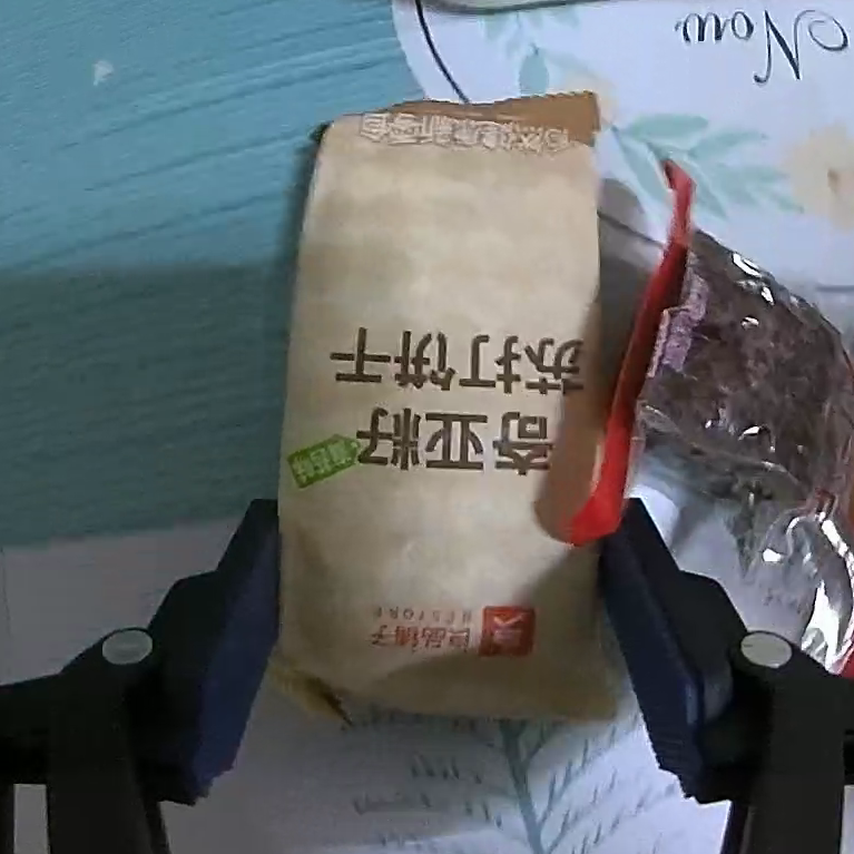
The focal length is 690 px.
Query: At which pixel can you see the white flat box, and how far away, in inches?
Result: I can't find the white flat box in this picture.
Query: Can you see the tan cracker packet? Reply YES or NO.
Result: YES.
